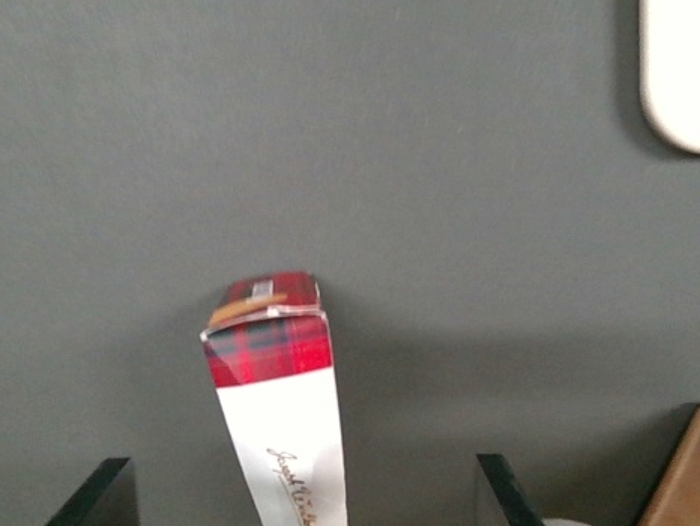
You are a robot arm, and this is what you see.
Can you measure the red cookie box seen at (x=287, y=448) to the spot at (x=697, y=29)? 10.7 in
Please tell me the depth of the red cookie box seen at (x=287, y=448) as seen from the camera. 7.1 in
Please give distance of the spot at (x=496, y=514) from the spot at (x=86, y=522). 3.4 in
how far between the spot at (x=397, y=442) and the spot at (x=562, y=245) 5.1 in
How far would I have to move to get from the spot at (x=670, y=457) to the spot at (x=289, y=208) in a straight line? 9.5 in
closer one? the spot at (x=496, y=514) / the spot at (x=670, y=457) The spot at (x=496, y=514)
What is the distance between the camera and the spot at (x=397, y=442)? 11.6 in
